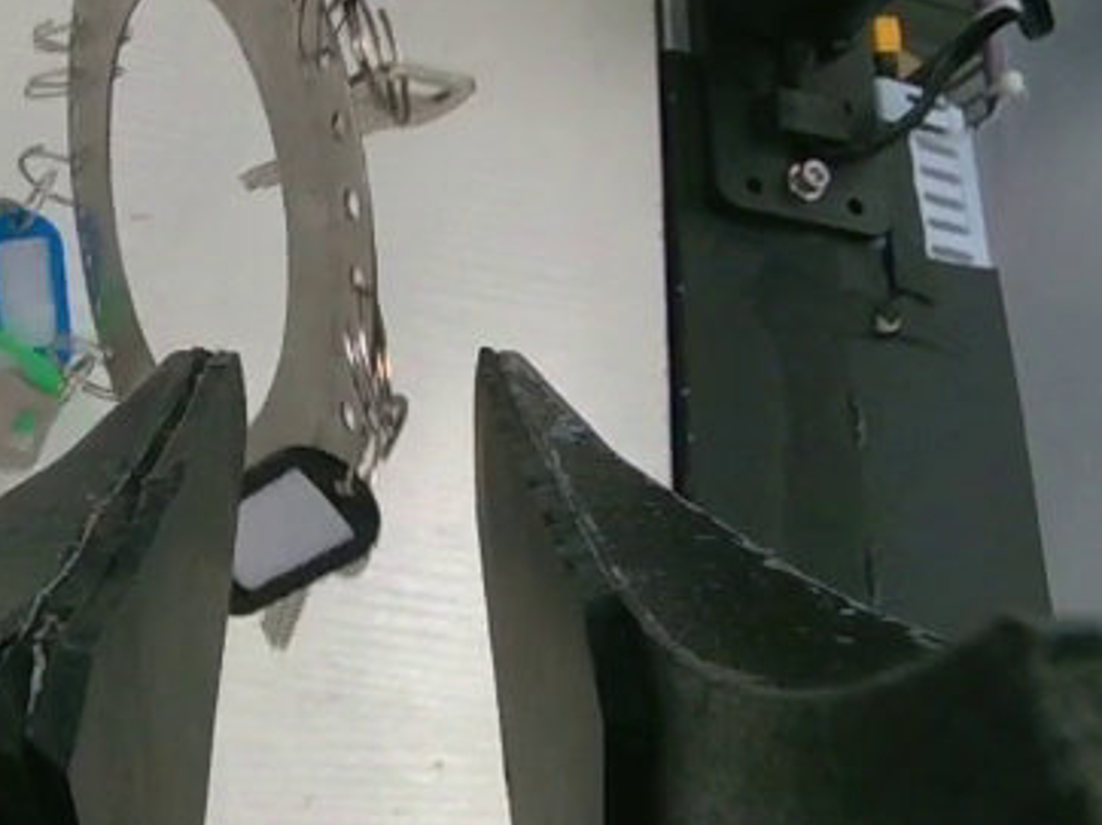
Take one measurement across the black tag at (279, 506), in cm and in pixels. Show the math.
Physical size ~ 2.1 cm
Opposite edges: (258, 461), (315, 579)
Size in the image = sqrt((315 - 258)**2 + (579 - 461)**2) = 131 px
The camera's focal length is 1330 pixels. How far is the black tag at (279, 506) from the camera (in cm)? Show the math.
Distance = focal length * physical size / size in the image = 1330 * 2.1 / 131 = 21.3 cm
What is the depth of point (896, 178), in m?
0.470
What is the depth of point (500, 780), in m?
0.345
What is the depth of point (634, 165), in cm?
43.9
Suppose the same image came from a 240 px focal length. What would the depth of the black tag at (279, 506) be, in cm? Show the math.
Distance = focal length * physical size / size in the image = 240 * 2.1 / 131 = 3.8 cm
